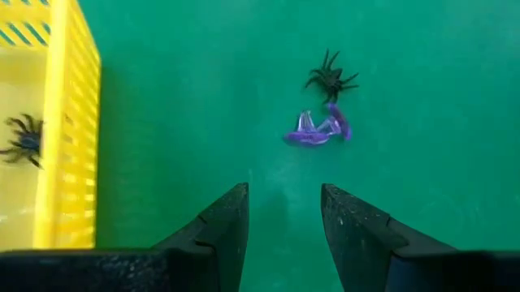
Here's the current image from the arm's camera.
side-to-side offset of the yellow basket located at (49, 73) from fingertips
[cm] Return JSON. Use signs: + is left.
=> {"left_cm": 8}
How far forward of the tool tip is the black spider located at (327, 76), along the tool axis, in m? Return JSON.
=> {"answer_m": 0.07}
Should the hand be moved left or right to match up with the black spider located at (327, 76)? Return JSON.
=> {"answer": "right"}
